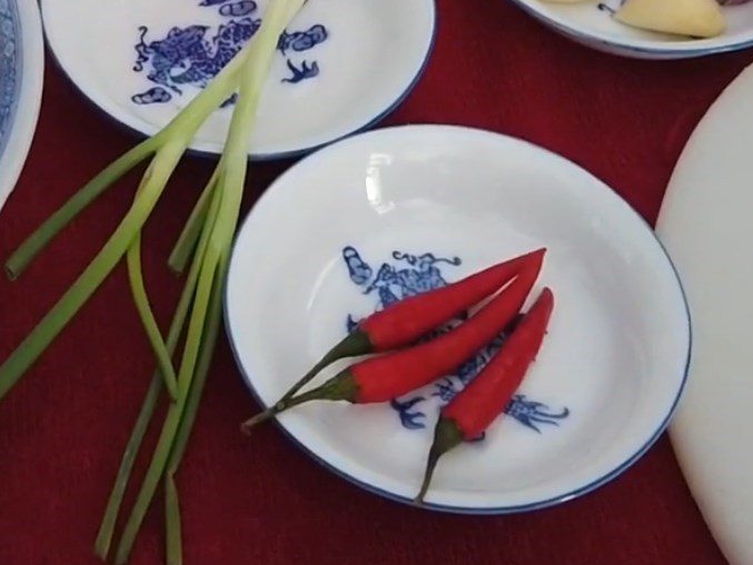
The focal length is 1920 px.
How distant is the white ceramic plate at (439, 239) from the peeled garlic clove at (673, 8) (cm)?
10 centimeters
Tell me the distance from the viewpoint to the green onion at (231, 186). I need it in cm.
48 centimeters
What distance is the red chili pepper at (412, 319) from the camera at (cm)?
47 centimeters
What's the depth to the peeled garlic clove at (673, 8) (cm)?
56 centimeters
depth from camera for the white ceramic plate at (439, 239)
I need it in cm.
51 centimeters
Compute the norm of the vector from the green onion at (231, 186) to the red chili pepper at (412, 319). I need it in cm.
6 centimeters
Given 100 centimeters, is the spot at (310, 100) nearer the camera than that? (Y/N)
Y
What's the camera's distance to the spot at (701, 63) (cm)?
57 centimeters
